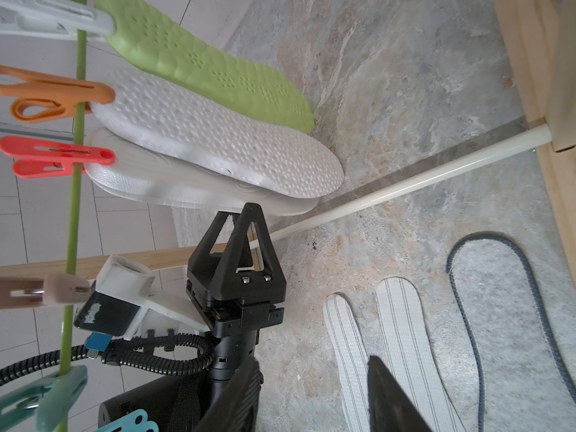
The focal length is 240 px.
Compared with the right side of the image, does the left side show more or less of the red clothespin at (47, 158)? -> more
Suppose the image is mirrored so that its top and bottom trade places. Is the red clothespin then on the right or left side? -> left
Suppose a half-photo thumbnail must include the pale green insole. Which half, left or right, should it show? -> left
